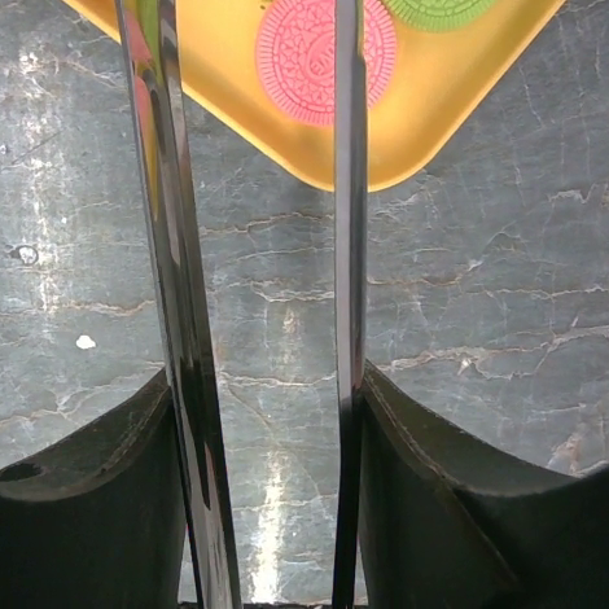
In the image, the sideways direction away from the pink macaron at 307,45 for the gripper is left.
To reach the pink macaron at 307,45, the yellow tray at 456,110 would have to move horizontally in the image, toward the left.
